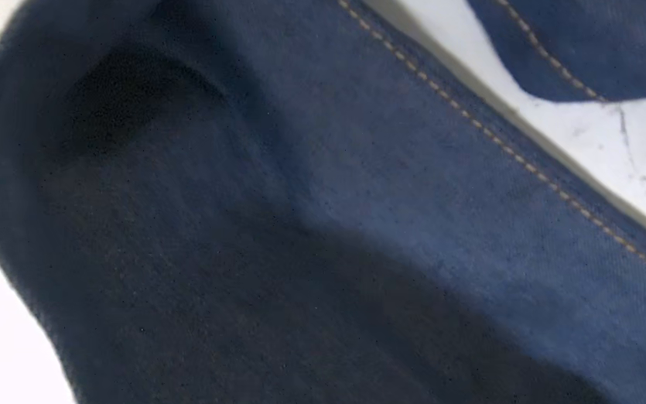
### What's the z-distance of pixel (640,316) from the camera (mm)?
The camera is 202mm from pixel (640,316).

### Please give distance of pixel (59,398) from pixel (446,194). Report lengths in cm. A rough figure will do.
My estimate is 16cm.

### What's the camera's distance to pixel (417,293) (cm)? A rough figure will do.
I'd say 19cm.

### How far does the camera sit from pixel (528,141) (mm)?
Roughly 188mm.

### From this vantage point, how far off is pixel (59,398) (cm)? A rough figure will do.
Looks like 19cm.

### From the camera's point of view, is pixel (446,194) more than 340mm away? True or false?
false

